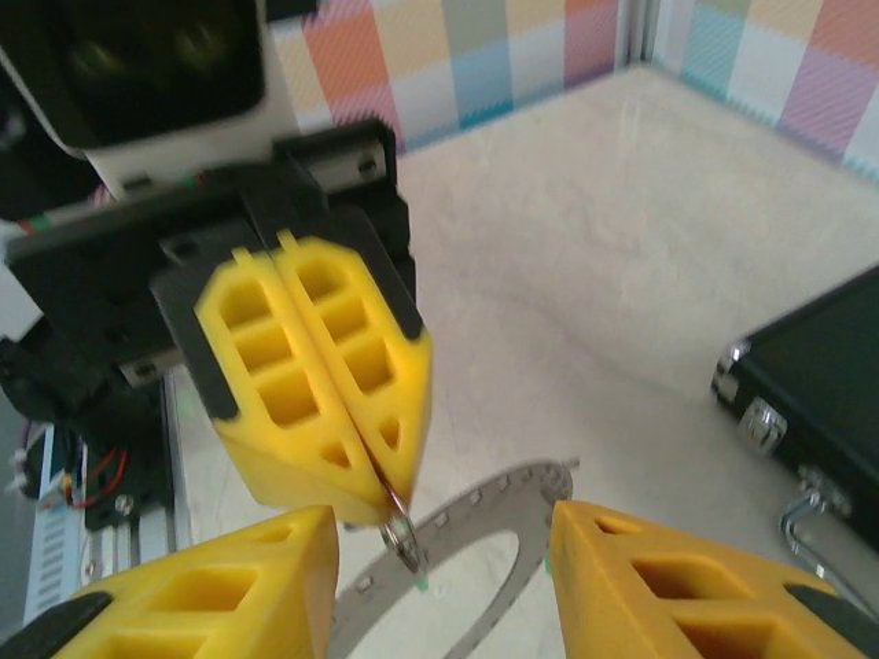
**Determine if the black case located at (798, 383) is positioned left of the end effector. Return a boolean.**
False

**Along the gripper's pointing direction, would the black case located at (798, 383) lie beyond a 0.1 meters advance? Return a boolean.**
True

